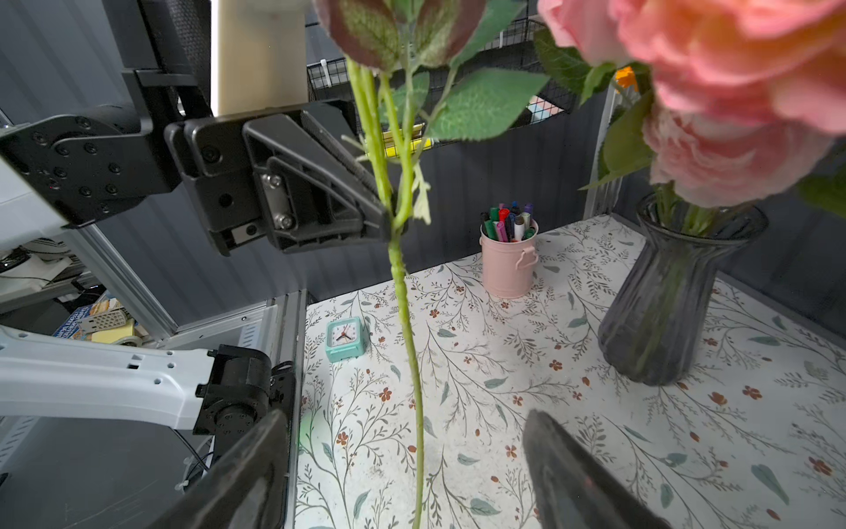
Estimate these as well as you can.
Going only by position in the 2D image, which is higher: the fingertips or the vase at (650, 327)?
The vase at (650, 327)

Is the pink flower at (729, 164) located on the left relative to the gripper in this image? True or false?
False

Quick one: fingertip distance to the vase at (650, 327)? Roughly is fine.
Around 37 cm

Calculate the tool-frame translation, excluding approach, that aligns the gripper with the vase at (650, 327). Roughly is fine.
Right 28 cm / down 13 cm

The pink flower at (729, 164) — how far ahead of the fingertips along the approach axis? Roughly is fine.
Around 9 cm

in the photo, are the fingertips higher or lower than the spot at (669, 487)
Higher

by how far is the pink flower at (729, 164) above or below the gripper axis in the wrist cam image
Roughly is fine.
Up 6 cm

